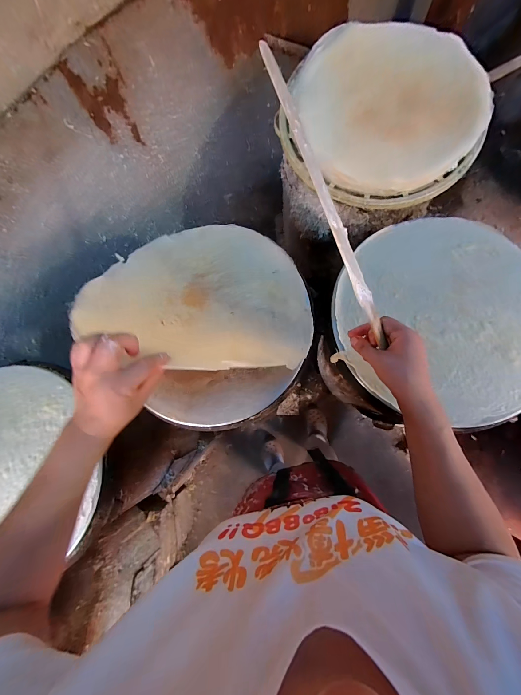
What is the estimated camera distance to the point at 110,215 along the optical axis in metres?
0.725

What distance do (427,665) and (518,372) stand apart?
46.1 centimetres

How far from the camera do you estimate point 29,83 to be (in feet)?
1.580

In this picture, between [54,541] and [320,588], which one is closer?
[320,588]

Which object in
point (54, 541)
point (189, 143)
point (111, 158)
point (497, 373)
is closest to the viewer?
point (54, 541)

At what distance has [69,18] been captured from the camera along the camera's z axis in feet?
1.529

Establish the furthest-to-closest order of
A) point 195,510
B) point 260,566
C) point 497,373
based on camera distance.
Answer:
point 195,510 > point 497,373 > point 260,566

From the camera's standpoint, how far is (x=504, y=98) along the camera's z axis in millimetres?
1456

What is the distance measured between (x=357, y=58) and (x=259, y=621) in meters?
0.881

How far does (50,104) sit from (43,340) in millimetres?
544

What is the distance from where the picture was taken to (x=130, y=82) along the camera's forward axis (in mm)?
578

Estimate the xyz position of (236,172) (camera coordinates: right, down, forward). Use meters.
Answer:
(-0.078, -0.565, 0.901)

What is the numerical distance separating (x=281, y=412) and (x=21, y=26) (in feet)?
3.319

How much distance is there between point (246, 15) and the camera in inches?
23.80

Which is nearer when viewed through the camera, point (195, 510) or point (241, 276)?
point (241, 276)

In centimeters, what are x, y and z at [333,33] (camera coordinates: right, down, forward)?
(15.4, -65.6, 58.4)

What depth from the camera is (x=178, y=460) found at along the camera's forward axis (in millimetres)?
832

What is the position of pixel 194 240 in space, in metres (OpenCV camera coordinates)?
(-0.129, -0.208, 0.545)

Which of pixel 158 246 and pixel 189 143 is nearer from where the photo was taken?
pixel 158 246

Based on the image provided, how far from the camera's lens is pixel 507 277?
495 mm

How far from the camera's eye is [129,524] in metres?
0.894

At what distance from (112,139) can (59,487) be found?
703 mm

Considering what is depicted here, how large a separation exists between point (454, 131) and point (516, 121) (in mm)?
1540
